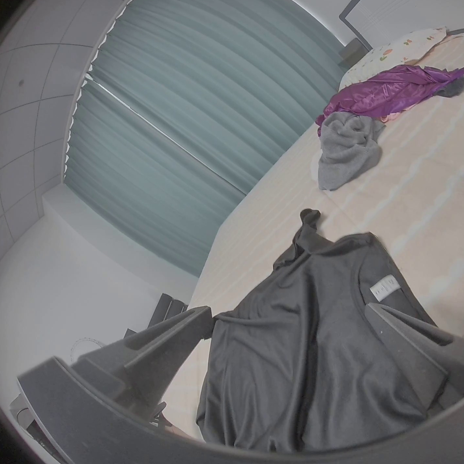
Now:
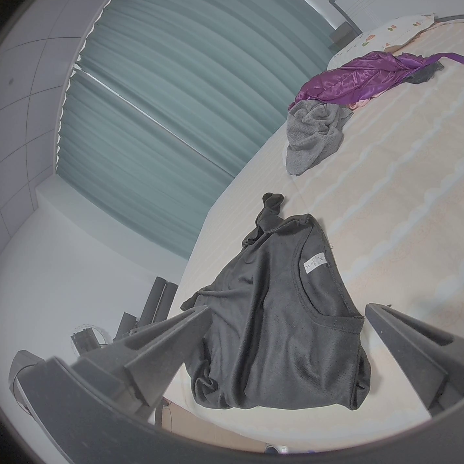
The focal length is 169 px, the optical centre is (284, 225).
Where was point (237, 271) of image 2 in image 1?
[269, 297]
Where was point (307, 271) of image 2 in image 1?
[378, 298]
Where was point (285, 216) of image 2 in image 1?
[328, 235]
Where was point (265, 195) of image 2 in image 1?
[304, 212]
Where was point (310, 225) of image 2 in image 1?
[368, 244]
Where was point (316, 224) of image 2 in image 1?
[378, 243]
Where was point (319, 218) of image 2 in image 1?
[378, 237]
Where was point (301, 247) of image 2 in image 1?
[358, 269]
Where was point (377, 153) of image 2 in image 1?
[428, 166]
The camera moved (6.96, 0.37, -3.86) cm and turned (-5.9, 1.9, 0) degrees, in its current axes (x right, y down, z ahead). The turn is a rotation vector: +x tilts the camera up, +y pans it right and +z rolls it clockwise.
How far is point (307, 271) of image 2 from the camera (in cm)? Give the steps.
Match in image 1: (378, 298)
Lens distortion: too large to triangulate
Depth ≈ 21.9 cm
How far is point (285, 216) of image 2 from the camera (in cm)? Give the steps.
Match in image 1: (328, 235)
Lens distortion: small
Without the rotation = (328, 235) rotated by (5.9, -1.9, 0) degrees = (322, 218)
Disparity in x = 322 − 285 = 37 px
Pixels from centre = 322 − 284 = 38 px
Depth = (focal length × move right − pixels from centre × move ahead) / disparity = (169 × 6.96 − 38 × (-3.86)) / 37 = (1176.24 − (-146.68)) / 37 = 1322.92 / 37 = 35.8 cm
